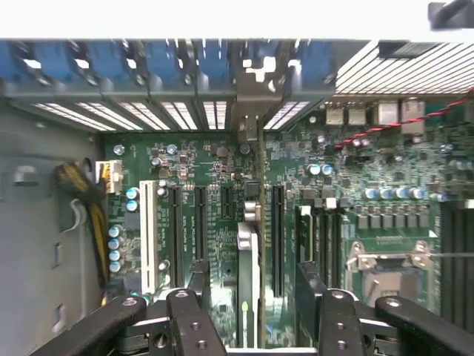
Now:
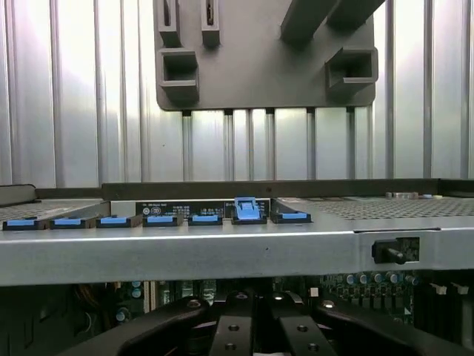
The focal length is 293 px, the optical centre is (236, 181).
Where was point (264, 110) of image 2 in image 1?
hidden
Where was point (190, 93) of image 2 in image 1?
out of view
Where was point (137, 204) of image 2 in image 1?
hidden
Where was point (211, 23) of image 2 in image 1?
out of view
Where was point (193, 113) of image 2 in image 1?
hidden
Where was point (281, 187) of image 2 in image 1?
hidden
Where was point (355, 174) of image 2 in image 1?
hidden
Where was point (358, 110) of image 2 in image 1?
hidden
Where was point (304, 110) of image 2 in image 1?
hidden
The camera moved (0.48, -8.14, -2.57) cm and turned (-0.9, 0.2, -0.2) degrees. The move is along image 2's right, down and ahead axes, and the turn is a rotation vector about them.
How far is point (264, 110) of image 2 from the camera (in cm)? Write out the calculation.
Match in image 1: hidden, so can't triangulate
Depth ≈ 27.9 cm
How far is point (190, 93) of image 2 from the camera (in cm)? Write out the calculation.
Match in image 1: out of view, so can't triangulate
Depth ≈ 25.1 cm
